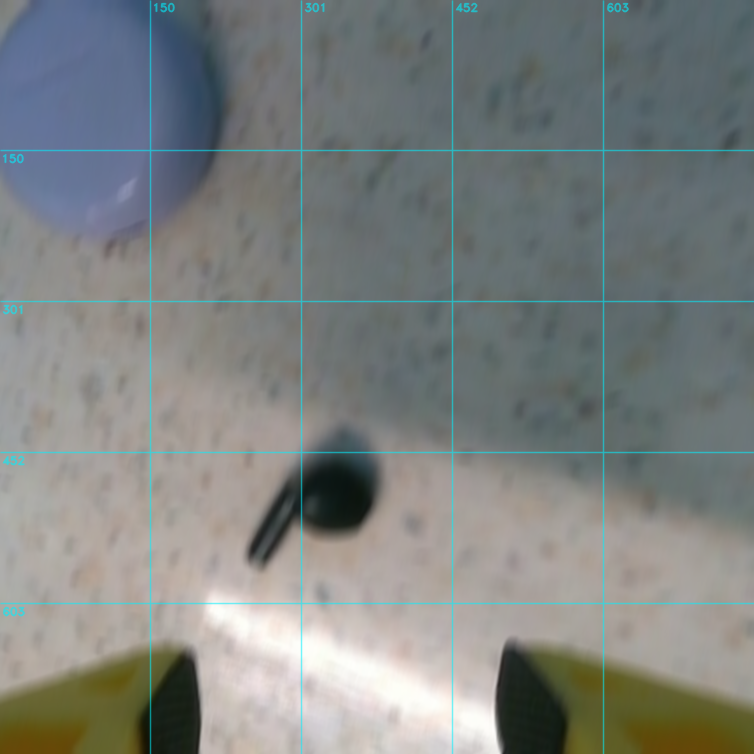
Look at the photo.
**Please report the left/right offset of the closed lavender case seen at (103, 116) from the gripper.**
About 47 millimetres to the left, I think.

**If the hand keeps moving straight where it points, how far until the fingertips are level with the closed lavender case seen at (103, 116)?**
That'd be 75 millimetres.

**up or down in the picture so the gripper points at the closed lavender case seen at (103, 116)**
The answer is up.

